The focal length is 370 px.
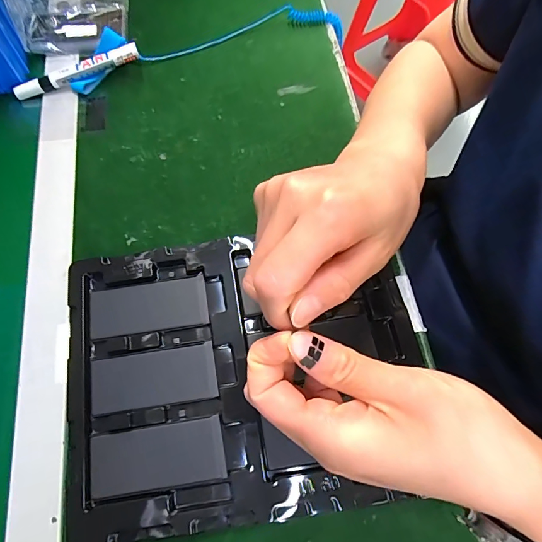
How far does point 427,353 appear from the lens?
31.4cm

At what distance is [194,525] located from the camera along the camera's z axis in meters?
0.247

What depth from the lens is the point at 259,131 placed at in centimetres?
38.6

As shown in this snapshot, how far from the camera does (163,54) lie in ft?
1.359

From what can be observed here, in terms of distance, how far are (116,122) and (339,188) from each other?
12.24 inches

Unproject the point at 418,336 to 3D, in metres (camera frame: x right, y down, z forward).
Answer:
(0.120, 0.054, 0.319)

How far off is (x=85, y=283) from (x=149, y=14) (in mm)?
345

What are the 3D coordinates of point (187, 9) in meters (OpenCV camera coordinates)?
(-0.104, -0.318, 0.446)

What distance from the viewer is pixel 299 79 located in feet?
1.356

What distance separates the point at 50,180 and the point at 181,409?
0.264 m

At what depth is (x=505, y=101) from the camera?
26.1cm

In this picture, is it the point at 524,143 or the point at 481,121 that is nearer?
the point at 524,143

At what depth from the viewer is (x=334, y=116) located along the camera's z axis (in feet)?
1.305

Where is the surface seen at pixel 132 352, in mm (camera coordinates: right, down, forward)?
(-115, 67, 290)

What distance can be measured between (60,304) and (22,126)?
24.3 centimetres

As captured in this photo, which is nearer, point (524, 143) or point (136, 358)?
point (524, 143)

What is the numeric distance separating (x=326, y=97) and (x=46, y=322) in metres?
0.359

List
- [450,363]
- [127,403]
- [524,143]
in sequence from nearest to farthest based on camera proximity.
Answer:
[524,143] < [127,403] < [450,363]

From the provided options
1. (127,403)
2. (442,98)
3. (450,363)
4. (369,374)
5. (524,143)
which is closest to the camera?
(369,374)

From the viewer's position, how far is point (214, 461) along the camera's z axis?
0.873 feet

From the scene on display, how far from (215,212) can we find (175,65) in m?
0.196

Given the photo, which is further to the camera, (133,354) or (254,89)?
(254,89)

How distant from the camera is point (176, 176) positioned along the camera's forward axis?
364 millimetres
